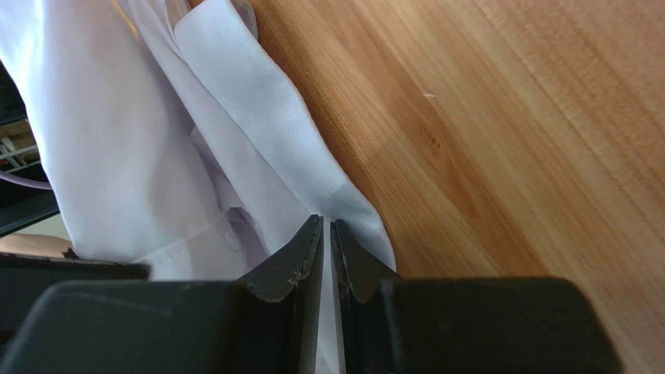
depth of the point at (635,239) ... 0.067 m
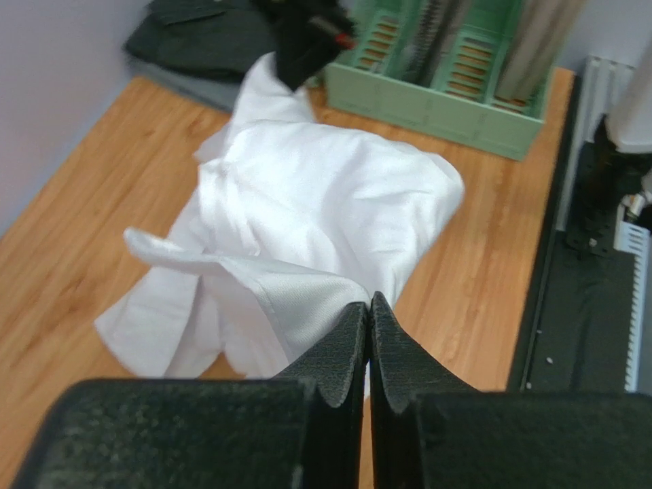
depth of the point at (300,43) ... 0.387 m
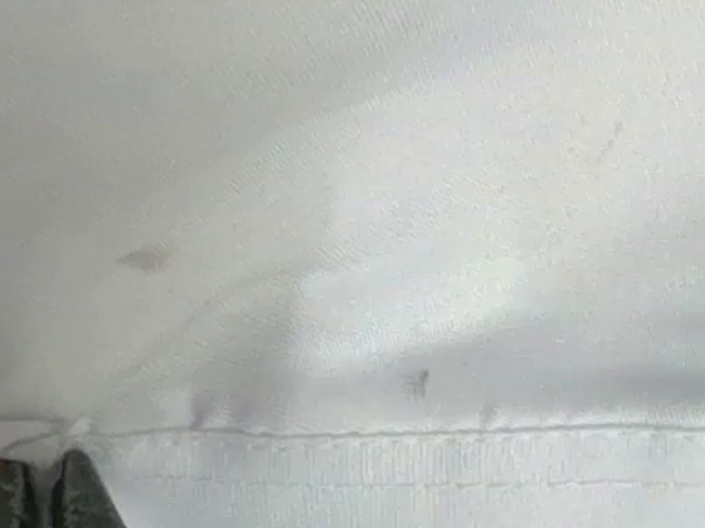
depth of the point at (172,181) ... 0.125 m
